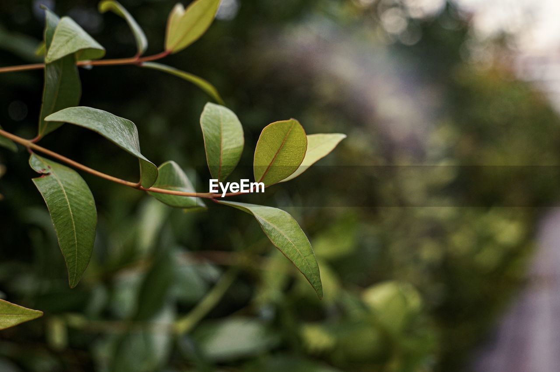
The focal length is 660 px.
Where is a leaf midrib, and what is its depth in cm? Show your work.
Position in the image: (276, 152)
Edges: (260, 182), (294, 122)
Apparent span = sqrt((294 - 260)^2 + (182 - 122)^2) = 69 px
Real span ≈ 3.5 cm
Distance from the camera = focal length * real span / apparent span = 660 * 3.5 / 69 = 33.5 cm
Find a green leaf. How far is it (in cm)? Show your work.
Position in the image: (68, 212)
Edges: (51, 161), (85, 269)
Apparent span = sqrt((85 - 51)^2 + (269 - 161)^2) = 113 px
Real span ≈ 5.8 cm
Distance from the camera = focal length * real span / apparent span = 660 * 5.8 / 113 = 33.9 cm
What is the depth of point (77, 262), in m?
0.332
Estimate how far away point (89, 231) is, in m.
0.341
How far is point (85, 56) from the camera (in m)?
0.428
